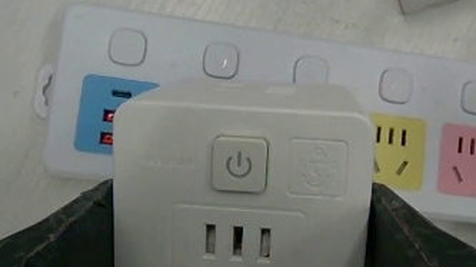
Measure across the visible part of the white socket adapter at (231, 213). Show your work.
Actual size ≈ 5.7 cm
Opposite edges: (115, 206), (366, 222)
Size in pixels = √((366 − 115)² + (222 − 206)²) = 252 px
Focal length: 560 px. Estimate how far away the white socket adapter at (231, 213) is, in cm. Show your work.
Depth = focal length × actual size / size in pixels = 560 × 5.7 / 252 = 12.7 cm
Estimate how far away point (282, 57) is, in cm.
26.2
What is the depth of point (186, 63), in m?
0.255
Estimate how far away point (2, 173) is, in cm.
26.7
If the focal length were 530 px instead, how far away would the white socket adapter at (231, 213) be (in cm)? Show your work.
Depth = focal length × actual size / size in pixels = 530 × 5.7 / 252 = 12.0 cm
